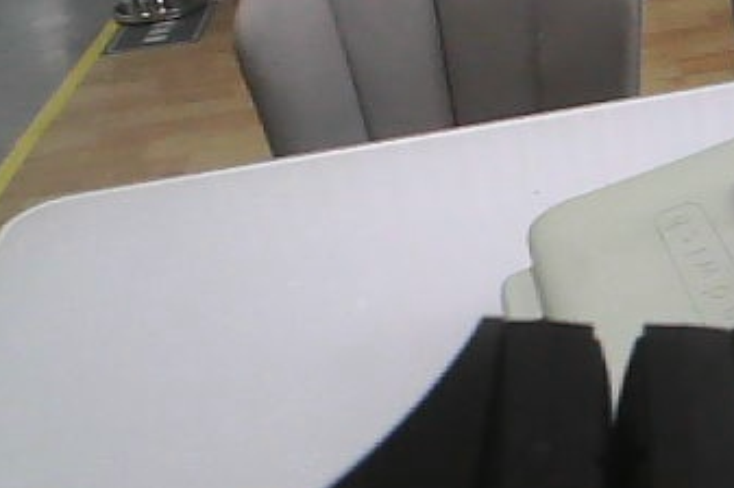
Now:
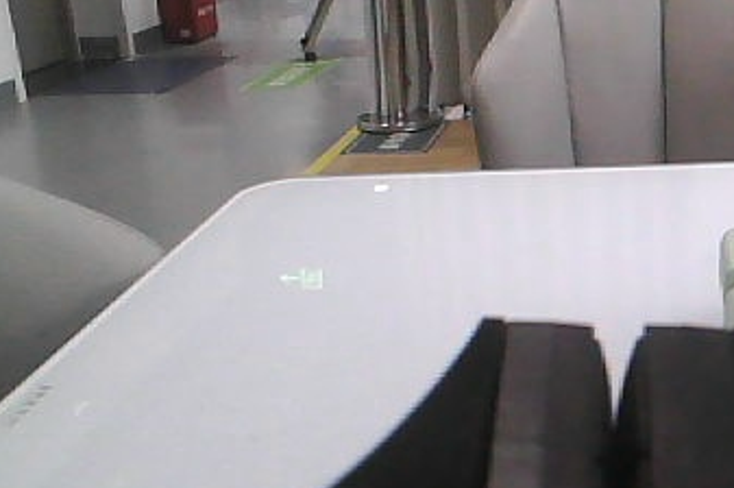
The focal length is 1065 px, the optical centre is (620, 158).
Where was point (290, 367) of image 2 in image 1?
[103, 450]
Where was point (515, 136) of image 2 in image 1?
[291, 85]
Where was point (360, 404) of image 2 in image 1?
[182, 484]
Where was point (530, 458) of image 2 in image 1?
on the gripper
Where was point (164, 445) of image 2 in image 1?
out of view
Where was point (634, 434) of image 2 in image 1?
on the gripper
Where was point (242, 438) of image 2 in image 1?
out of view
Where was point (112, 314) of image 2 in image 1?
out of view
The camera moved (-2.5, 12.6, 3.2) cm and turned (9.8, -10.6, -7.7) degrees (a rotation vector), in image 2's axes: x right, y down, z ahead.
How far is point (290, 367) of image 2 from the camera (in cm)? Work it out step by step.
In image 1: (103, 450)
Lens distortion: small
With the camera's turn undone = (103, 450) rotated by (-9.8, 10.6, 7.7) degrees = (262, 567)
Shift in y = 567 − 367 = 200 px
Pixels from centre = 567 − 158 = 409 px
Depth = (focal length × move down − pixels from centre × move ahead) / shift = (1065 × 12.6 − 409 × 3.2) / 200 = (13419 − 1308.8) / 200 = 12110.2 / 200 = 60.6 cm
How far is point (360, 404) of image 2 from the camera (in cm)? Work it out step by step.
In image 1: (182, 484)
Lens distortion: small
With the camera's turn undone = (182, 484) rotated by (-9.8, 10.6, 7.7) degrees = (327, 618)
Shift in y = 618 − 404 = 214 px
Pixels from centre = 618 − 158 = 460 px
Depth = (focal length × move down − pixels from centre × move ahead) / shift = (1065 × 12.6 − 460 × 3.2) / 214 = (13419 − 1472) / 214 = 11947 / 214 = 55.8 cm
